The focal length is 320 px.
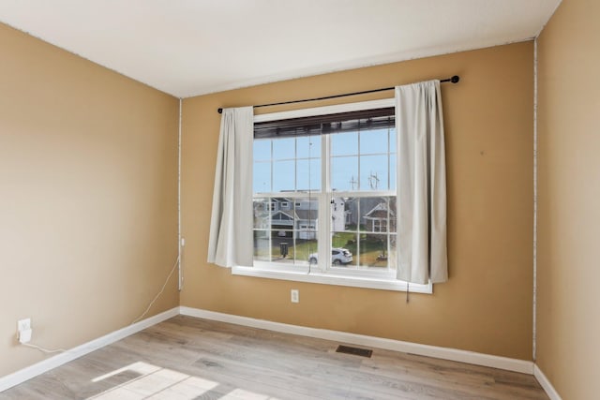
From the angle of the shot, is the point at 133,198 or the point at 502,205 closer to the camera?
the point at 502,205

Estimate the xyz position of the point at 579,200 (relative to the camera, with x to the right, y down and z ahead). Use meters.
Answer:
(1.55, 0.01, 1.74)

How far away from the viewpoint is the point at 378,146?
2.89m

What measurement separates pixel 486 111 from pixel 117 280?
11.7 feet

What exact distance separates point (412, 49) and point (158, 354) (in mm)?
3319

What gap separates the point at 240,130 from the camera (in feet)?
10.8

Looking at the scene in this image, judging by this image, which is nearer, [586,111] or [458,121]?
[586,111]

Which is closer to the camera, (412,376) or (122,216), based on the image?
(412,376)

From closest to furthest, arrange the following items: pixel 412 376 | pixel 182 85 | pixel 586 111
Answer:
1. pixel 586 111
2. pixel 412 376
3. pixel 182 85

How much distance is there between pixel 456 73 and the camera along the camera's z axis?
257 cm

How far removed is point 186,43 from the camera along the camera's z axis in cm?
250

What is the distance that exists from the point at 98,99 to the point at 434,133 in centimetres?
291

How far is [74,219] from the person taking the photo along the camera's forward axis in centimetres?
262

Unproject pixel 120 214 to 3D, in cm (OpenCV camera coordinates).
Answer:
(-173, 14, 303)

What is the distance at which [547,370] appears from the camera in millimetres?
2166

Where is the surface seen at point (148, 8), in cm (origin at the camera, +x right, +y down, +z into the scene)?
(-98, -124, 205)

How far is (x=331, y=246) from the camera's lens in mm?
3074

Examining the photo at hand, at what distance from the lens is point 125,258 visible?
308 centimetres

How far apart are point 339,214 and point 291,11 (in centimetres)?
174

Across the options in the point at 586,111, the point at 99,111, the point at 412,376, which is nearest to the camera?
the point at 586,111

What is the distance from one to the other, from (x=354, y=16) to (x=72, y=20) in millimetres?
1932

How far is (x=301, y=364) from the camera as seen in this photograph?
8.27ft

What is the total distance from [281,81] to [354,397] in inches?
110
